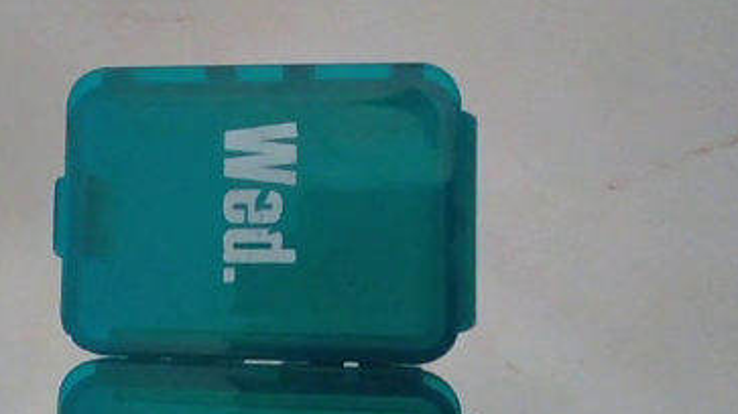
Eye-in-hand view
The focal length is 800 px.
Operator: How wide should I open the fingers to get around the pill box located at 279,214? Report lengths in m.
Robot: ~0.028 m
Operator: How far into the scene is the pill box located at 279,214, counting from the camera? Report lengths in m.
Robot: ~0.075 m
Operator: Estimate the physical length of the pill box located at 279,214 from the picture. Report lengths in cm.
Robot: ~4.0 cm
